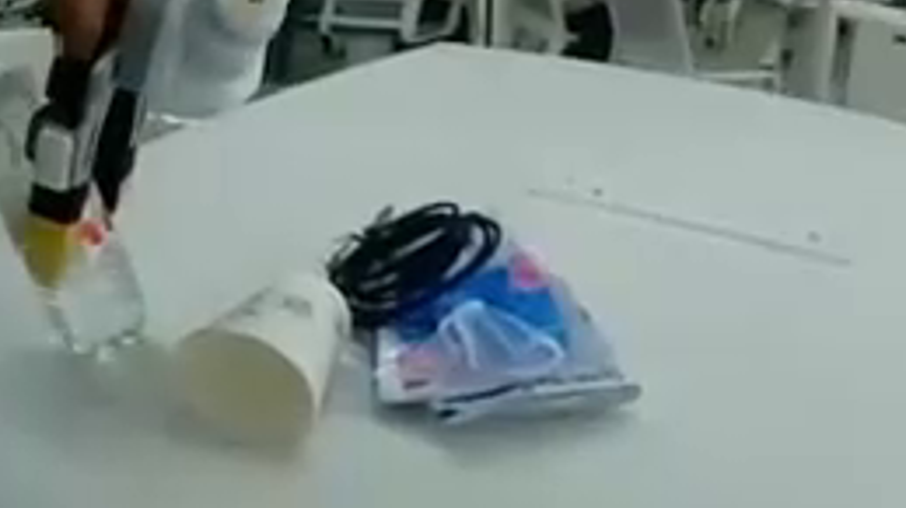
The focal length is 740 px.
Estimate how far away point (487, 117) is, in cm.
85.9
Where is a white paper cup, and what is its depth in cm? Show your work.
Location: (253, 369)
Opposite edges: (239, 309), (310, 426)
Apparent span = sqrt((310 - 239)^2 + (426 - 309)^2) = 137 px
True span ≈ 6.4 cm
Depth = focal length * true span / apparent span = 740 * 6.4 / 137 = 34.6 cm
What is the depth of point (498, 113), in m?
0.872
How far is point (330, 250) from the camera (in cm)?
53.4
